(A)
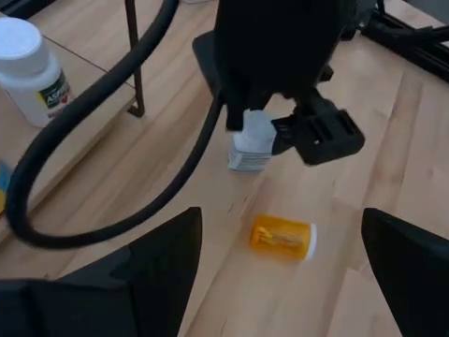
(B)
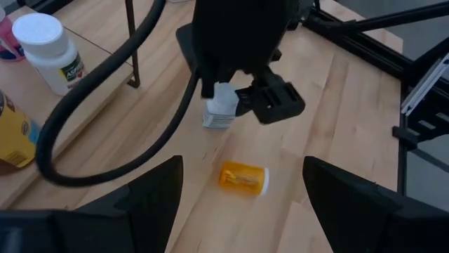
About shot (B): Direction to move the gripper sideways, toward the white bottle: left.
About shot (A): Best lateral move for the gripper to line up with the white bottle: left.
